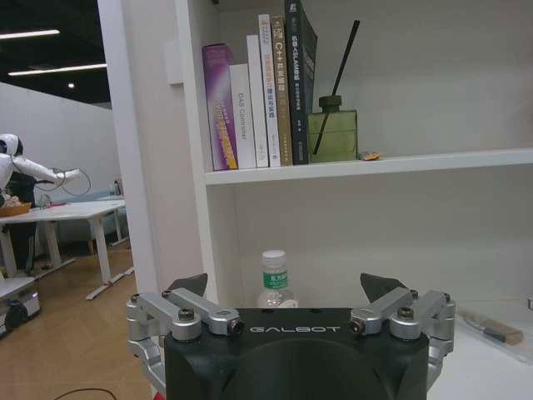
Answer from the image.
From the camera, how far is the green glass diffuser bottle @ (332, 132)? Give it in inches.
23 inches
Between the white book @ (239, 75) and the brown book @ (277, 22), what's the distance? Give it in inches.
4 inches
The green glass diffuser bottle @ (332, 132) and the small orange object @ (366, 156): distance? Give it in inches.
3 inches
